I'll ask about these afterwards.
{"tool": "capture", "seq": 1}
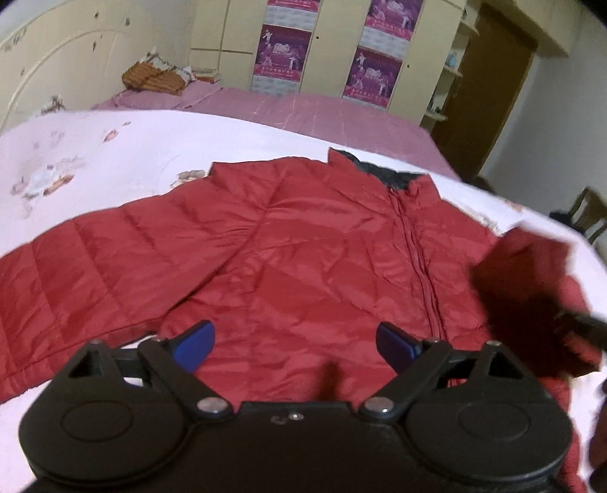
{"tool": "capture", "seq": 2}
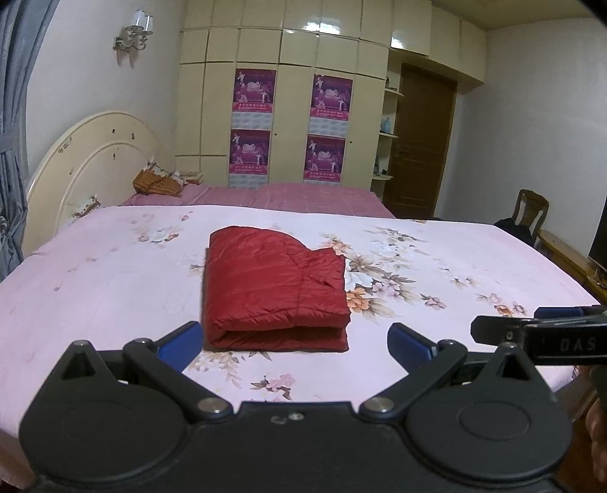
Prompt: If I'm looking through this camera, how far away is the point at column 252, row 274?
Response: From the look of it, the point at column 252, row 274 is 45.5 cm from the camera.

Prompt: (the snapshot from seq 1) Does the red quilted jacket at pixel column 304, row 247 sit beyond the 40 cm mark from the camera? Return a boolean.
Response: False

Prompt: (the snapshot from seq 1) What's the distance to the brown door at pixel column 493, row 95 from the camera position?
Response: The camera sees the brown door at pixel column 493, row 95 at a depth of 207.9 cm.

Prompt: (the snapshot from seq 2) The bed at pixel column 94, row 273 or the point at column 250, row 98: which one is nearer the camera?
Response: Between the point at column 250, row 98 and the bed at pixel column 94, row 273, the nearer to the camera turns out to be the bed at pixel column 94, row 273.

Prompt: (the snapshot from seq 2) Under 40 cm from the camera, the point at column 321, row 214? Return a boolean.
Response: False

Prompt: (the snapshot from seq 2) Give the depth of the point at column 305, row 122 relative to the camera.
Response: The camera sees the point at column 305, row 122 at a depth of 259.9 cm.

